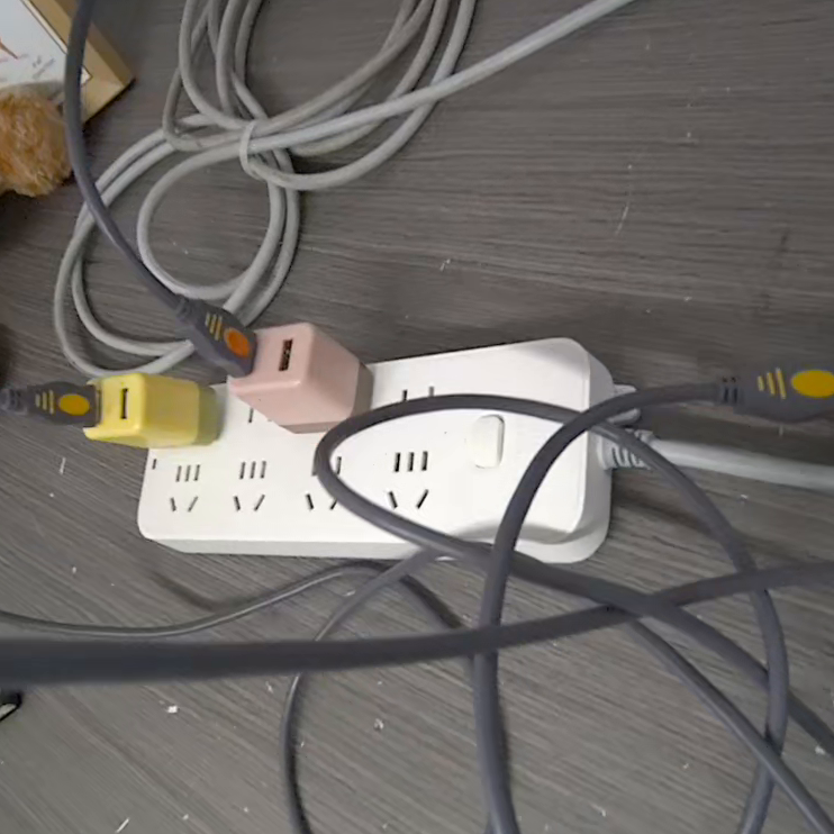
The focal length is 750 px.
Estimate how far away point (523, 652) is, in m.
0.286
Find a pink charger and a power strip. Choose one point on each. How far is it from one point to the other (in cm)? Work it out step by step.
Pink charger: at (299, 388), depth ≈ 28.3 cm
Power strip: at (232, 496), depth ≈ 34.5 cm
Offset across the image ≈ 5.6 cm
Depth offset = 34.5 - 28.3 = 6.2 cm
Total distance = √(offset across the image² + depth offset²) = √(5.6² + 6.2²) = 8.4 cm
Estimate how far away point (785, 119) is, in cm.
28.4
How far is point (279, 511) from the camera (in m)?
0.328
